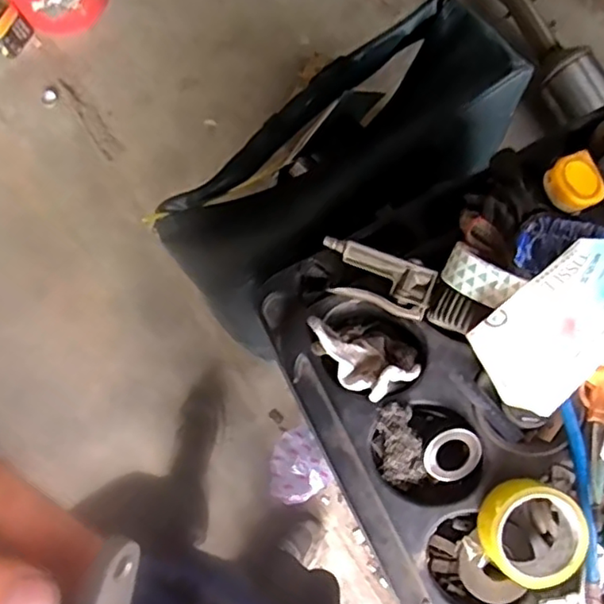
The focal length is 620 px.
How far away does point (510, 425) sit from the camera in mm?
591

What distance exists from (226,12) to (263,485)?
3.821ft

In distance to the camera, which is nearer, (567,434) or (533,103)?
(567,434)

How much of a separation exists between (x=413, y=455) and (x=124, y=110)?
4.214ft

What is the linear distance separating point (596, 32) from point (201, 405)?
1418mm

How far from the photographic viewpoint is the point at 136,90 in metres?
1.604

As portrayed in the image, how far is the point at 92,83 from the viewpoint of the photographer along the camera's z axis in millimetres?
1609

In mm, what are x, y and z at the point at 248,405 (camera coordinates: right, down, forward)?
(-117, 229, 1368)

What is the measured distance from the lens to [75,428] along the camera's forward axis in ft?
4.429

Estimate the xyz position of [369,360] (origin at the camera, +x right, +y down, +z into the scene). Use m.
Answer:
(0.070, 0.061, 0.639)

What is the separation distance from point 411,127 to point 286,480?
2.392 feet

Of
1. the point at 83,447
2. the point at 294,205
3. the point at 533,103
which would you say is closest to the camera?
the point at 294,205

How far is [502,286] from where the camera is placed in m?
0.573

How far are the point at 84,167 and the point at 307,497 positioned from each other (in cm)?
94.3

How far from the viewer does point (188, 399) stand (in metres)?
1.390

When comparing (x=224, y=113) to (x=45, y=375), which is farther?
(x=224, y=113)

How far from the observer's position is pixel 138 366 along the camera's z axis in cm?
141.0

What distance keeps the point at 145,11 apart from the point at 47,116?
35.8 centimetres

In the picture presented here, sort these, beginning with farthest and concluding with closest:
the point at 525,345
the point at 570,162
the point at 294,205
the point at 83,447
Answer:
the point at 83,447, the point at 294,205, the point at 570,162, the point at 525,345

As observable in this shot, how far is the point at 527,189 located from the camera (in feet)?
2.203

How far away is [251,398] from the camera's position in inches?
54.03

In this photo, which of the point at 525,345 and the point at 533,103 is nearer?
the point at 525,345

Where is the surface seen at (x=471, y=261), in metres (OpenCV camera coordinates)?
(0.159, -0.037, 0.578)
